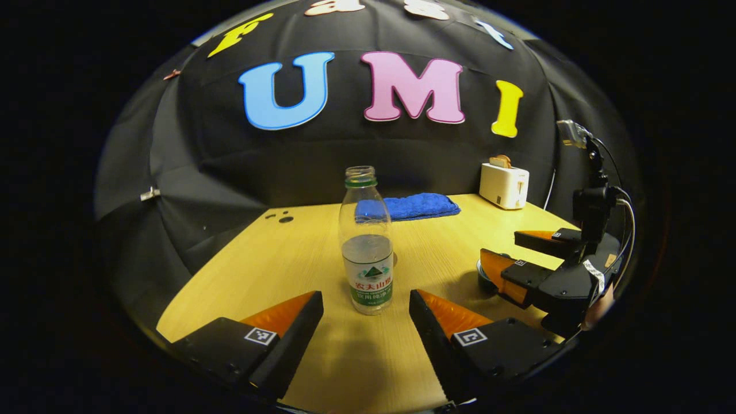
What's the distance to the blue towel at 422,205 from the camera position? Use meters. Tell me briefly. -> The distance between the lens and the blue towel at 422,205 is 0.567 meters.
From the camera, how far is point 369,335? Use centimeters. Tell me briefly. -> The z-distance from the camera to point 369,335 is 19.5 centimeters.
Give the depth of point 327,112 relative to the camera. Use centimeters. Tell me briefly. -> Point 327,112 is at a depth of 48.8 centimeters.
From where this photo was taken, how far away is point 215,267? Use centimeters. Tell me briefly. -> Measured from the camera, point 215,267 is 32.5 centimeters away.
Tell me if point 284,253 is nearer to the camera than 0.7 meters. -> Yes
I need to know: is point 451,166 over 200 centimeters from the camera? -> No
